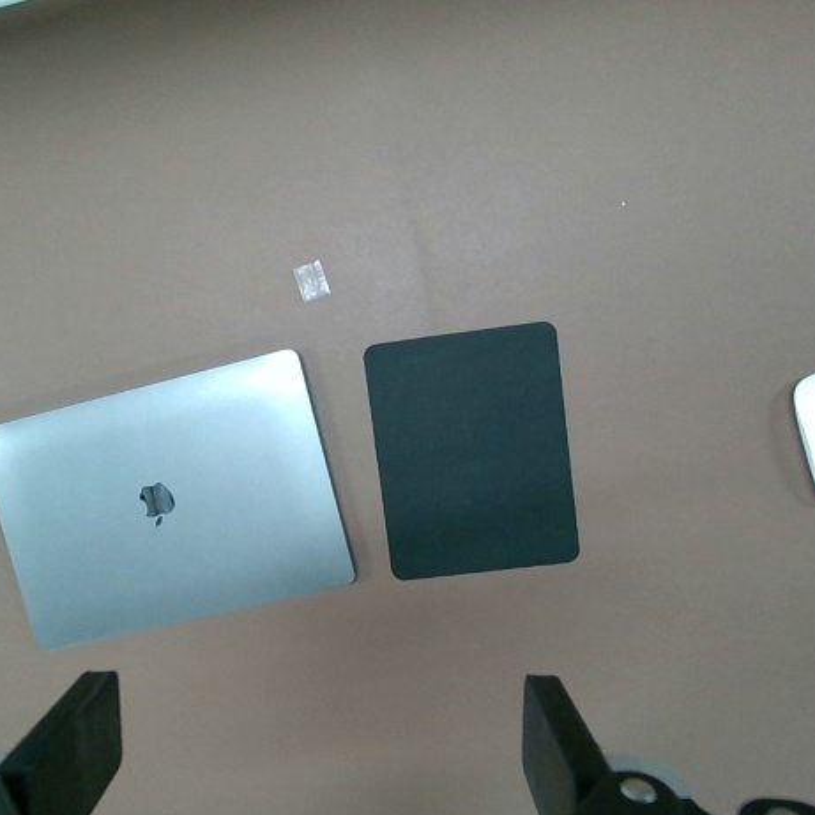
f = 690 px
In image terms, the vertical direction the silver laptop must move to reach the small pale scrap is up.
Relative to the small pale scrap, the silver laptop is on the left in the image.
